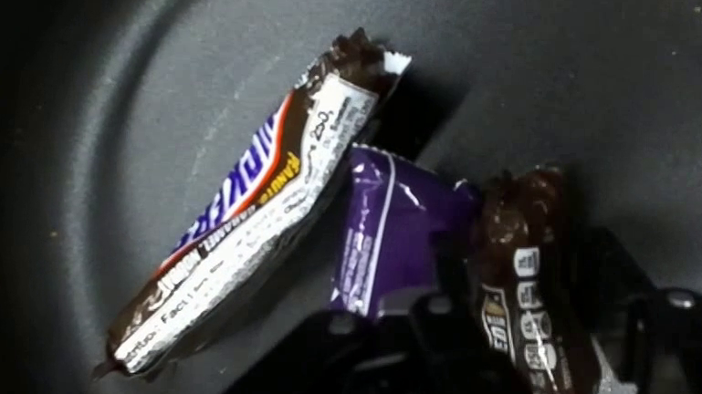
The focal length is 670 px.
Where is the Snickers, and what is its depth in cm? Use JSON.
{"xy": [258, 218], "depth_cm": 19.0}
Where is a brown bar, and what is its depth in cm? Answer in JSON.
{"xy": [531, 273], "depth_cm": 16.7}
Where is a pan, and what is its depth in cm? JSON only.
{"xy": [540, 17], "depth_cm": 19.6}
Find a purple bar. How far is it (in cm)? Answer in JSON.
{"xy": [394, 226], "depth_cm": 17.3}
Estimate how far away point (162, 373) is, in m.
0.234
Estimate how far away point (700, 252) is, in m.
0.192
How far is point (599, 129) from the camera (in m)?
0.195
